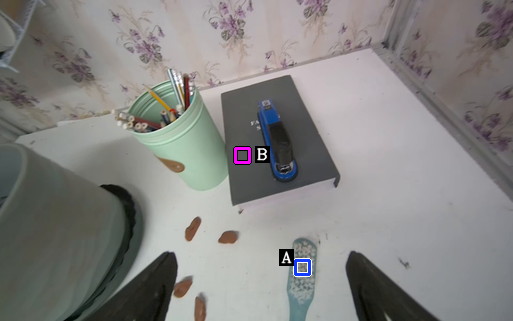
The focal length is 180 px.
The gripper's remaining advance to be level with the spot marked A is 10 centimeters.
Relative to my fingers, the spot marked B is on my left.
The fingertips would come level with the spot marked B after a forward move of 23 centimeters.
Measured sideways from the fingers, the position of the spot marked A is 6 centimeters right.
